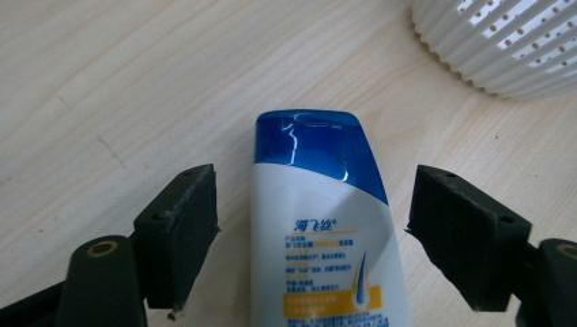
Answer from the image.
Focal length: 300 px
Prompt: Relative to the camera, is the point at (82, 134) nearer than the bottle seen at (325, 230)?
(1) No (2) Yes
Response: (1) No

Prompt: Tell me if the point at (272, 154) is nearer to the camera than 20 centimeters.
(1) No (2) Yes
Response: (2) Yes

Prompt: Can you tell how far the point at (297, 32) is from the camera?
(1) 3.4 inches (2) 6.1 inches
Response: (2) 6.1 inches

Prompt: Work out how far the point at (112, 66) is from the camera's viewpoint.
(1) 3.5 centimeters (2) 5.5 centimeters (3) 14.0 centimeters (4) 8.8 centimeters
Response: (3) 14.0 centimeters

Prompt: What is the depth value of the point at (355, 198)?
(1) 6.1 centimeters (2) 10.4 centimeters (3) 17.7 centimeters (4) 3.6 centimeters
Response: (2) 10.4 centimeters

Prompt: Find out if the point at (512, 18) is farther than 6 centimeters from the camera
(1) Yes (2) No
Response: (1) Yes

